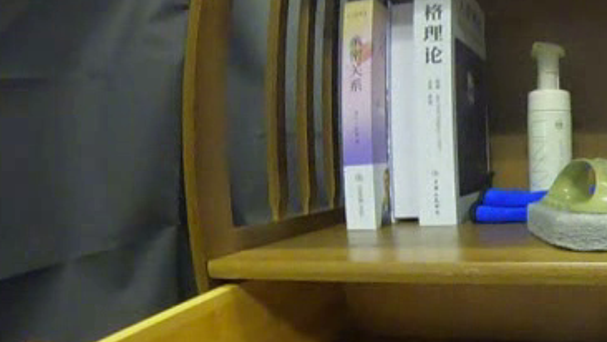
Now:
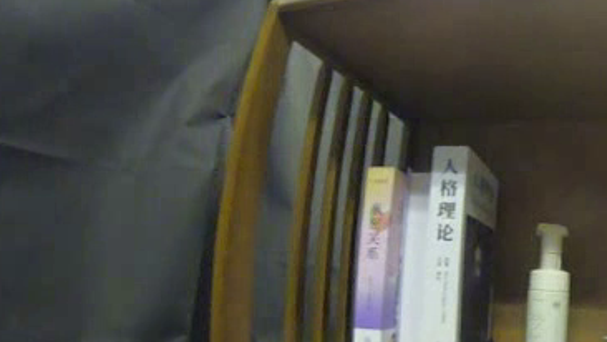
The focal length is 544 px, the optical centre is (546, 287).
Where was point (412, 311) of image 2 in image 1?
[404, 144]
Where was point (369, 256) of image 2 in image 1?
[352, 89]
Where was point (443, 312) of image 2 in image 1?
[438, 139]
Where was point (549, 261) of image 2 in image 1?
[547, 81]
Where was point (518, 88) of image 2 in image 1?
out of view
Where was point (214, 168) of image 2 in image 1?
[182, 50]
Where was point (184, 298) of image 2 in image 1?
[168, 190]
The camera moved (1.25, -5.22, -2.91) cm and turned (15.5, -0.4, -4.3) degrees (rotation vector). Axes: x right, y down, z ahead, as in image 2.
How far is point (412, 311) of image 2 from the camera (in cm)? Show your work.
In image 1: (404, 144)
Lens distortion: too large to triangulate
Estimated depth ≈ 52.1 cm
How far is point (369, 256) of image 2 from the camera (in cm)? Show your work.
In image 1: (352, 89)
Lens distortion: too large to triangulate
Estimated depth ≈ 49.5 cm
